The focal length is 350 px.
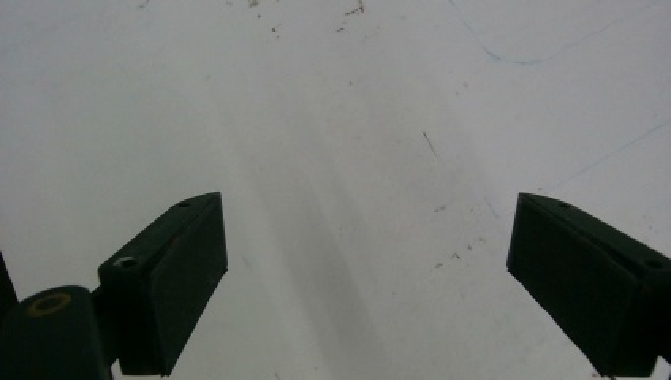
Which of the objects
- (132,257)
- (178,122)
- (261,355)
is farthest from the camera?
(178,122)

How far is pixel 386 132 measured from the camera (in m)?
0.20

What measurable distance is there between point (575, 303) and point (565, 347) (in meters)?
0.14

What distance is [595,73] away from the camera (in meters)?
0.22

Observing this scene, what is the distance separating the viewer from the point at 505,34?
0.22 m

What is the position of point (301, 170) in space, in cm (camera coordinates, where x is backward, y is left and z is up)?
(-19.5, 1.9, 1.1)

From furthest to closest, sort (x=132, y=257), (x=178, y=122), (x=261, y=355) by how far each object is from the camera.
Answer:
1. (x=178, y=122)
2. (x=261, y=355)
3. (x=132, y=257)

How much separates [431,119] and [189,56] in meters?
0.15

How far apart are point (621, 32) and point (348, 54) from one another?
0.18m

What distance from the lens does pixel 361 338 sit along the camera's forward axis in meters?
0.18

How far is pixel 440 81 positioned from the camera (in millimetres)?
210

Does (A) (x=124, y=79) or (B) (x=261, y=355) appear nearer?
(B) (x=261, y=355)

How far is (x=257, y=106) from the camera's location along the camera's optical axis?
0.660 feet

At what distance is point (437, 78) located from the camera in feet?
0.69

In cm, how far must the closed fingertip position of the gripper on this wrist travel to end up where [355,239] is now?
8.0

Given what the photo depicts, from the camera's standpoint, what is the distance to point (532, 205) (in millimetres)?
87

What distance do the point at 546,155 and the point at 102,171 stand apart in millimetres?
256

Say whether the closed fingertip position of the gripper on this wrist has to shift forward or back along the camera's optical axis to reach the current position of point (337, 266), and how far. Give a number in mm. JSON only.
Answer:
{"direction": "forward", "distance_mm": 74}

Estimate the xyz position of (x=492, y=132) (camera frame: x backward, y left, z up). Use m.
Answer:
(-0.205, -0.095, 0.034)

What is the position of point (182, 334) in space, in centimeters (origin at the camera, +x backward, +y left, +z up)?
(-7.4, 3.3, -3.1)

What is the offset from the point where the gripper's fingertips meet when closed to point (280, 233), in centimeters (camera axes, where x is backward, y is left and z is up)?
(-7.6, 3.8, -1.7)

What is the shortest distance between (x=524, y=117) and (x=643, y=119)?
0.08 metres

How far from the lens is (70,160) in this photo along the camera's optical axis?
0.19 meters

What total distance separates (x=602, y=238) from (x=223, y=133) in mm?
179

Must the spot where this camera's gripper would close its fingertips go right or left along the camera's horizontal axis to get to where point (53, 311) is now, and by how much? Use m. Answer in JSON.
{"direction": "left", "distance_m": 0.056}

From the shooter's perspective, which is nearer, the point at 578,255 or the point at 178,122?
the point at 578,255
